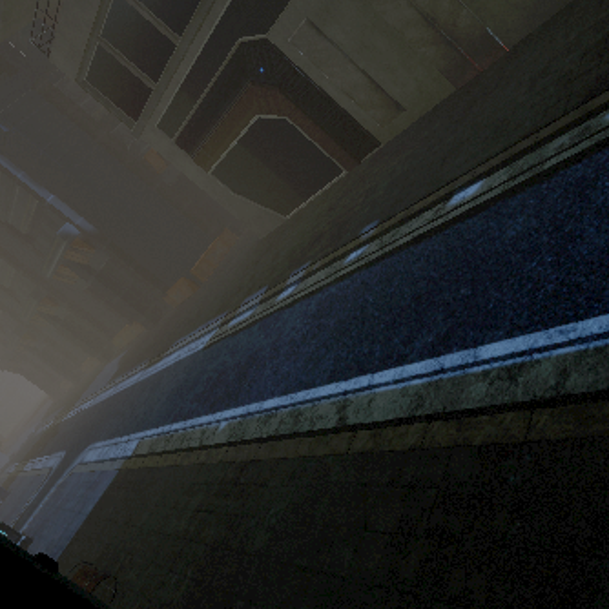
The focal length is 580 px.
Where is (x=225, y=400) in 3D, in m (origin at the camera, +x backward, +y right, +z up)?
(-12.13, -1.57, -1.82)

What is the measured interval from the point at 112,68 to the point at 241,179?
585 centimetres

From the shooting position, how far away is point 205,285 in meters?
27.4

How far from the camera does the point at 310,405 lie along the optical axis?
8.45 meters

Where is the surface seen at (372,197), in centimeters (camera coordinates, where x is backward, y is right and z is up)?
(-1303, 156, 247)

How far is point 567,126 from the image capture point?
744cm

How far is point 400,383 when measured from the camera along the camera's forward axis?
267 inches

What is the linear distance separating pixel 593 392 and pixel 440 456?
4.94 ft

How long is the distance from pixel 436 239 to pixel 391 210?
2.81 meters

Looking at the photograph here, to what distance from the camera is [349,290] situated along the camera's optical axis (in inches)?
406

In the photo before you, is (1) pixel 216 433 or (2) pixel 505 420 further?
(1) pixel 216 433

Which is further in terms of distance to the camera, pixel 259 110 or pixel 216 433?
pixel 259 110

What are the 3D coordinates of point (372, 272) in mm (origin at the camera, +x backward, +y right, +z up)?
(-9922, 1167, 587)

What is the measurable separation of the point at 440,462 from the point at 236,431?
18.3 ft

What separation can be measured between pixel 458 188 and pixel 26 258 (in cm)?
3465

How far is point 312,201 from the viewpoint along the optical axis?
19.2 m

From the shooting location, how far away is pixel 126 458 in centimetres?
1616

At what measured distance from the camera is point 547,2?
1082 cm

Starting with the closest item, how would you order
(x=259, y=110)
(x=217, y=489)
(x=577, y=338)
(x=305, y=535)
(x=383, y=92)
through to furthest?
(x=577, y=338)
(x=305, y=535)
(x=217, y=489)
(x=383, y=92)
(x=259, y=110)

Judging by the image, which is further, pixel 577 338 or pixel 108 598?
pixel 108 598

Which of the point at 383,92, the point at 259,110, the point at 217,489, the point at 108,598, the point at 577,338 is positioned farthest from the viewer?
the point at 259,110

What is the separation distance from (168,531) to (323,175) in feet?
38.1

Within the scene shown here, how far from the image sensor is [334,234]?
539 inches
